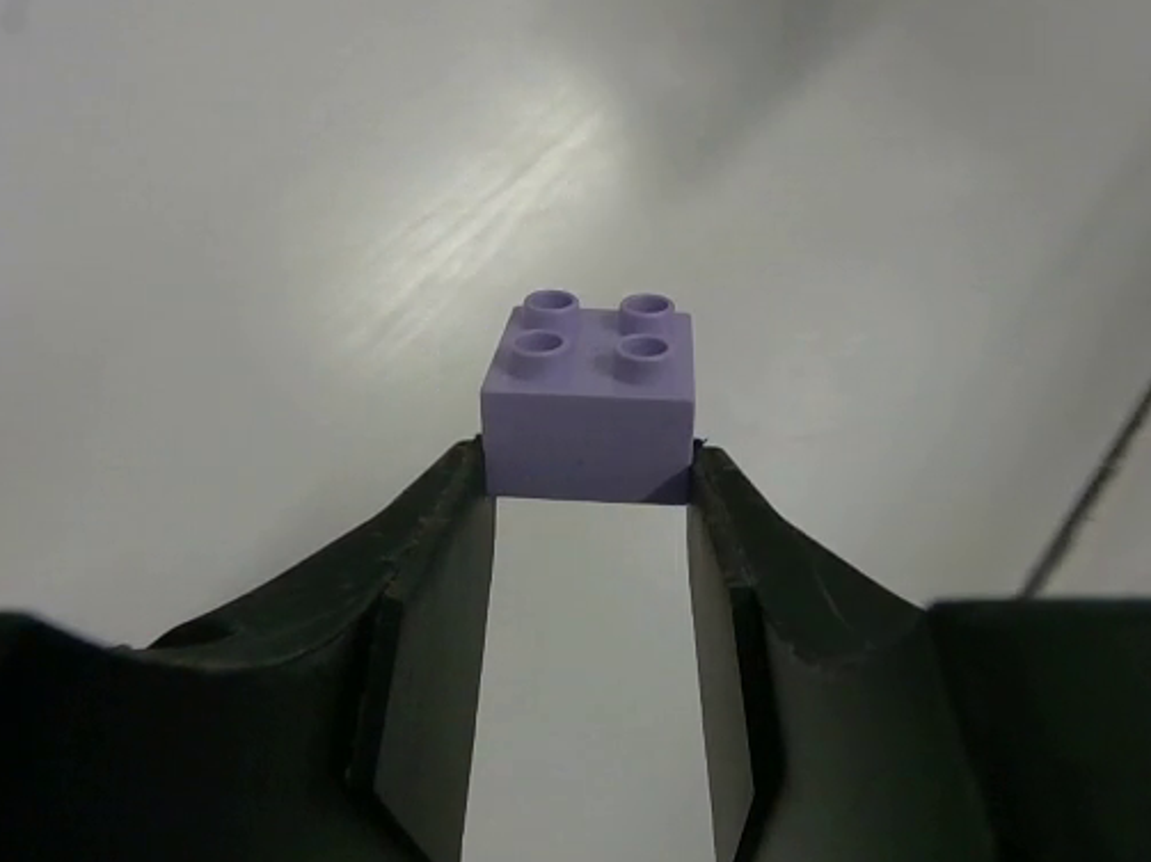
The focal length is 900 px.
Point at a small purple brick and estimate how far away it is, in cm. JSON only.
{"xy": [589, 389], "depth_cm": 12.9}
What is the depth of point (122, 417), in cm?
30.6
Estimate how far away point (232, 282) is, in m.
0.323
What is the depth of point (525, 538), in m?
0.351
